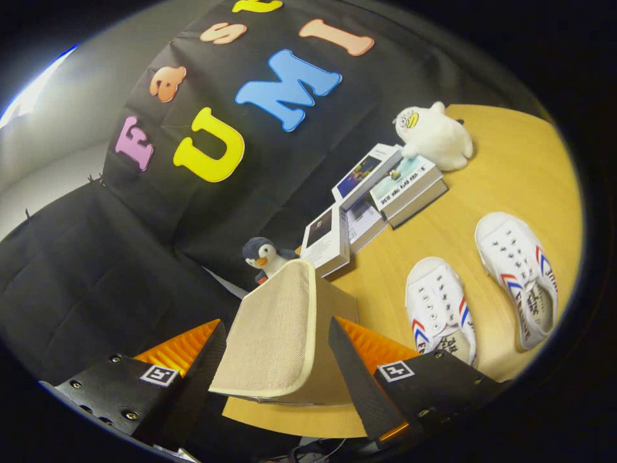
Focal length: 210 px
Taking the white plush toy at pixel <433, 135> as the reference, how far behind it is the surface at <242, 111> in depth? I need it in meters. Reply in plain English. The extra depth of the surface at <242, 111> over the white plush toy at pixel <433, 135> is 0.341 m.
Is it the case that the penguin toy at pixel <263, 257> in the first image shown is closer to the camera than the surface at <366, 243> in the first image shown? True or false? false
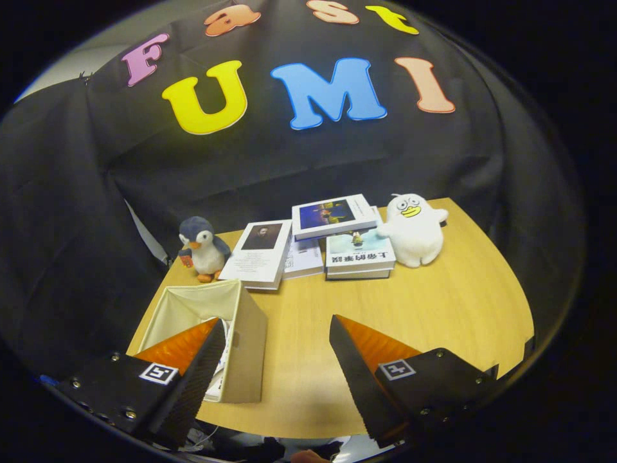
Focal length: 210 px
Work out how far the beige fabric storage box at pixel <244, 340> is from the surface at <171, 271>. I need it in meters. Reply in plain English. distance from the beige fabric storage box at pixel <244, 340> to the surface at <171, 271> is roughly 0.583 m
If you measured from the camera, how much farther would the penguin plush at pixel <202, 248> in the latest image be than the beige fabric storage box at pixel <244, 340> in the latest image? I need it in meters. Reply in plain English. Seen from the camera, the penguin plush at pixel <202, 248> in the latest image lies further off than the beige fabric storage box at pixel <244, 340> in the latest image by about 0.249 m.
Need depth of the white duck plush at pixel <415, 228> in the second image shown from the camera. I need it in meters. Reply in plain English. The white duck plush at pixel <415, 228> in the second image shown lies at roughly 0.477 m from the camera.
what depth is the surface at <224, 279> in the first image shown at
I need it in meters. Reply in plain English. The surface at <224, 279> in the first image shown appears at a camera distance of 1.183 m.
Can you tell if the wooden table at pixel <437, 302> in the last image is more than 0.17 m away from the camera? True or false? true
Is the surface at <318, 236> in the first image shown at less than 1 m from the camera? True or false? true
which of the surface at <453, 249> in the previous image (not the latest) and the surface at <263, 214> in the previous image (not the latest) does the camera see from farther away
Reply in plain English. Out of the surface at <453, 249> in the previous image (not the latest) and the surface at <263, 214> in the previous image (not the latest), the one further from the camera is the surface at <263, 214> in the previous image (not the latest).
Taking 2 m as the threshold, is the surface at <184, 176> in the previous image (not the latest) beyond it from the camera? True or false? false
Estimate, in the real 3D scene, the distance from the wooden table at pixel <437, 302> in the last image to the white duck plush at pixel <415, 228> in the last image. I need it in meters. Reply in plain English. In the real scene, the wooden table at pixel <437, 302> in the last image and the white duck plush at pixel <415, 228> in the last image are separated by 0.213 m, point to point.
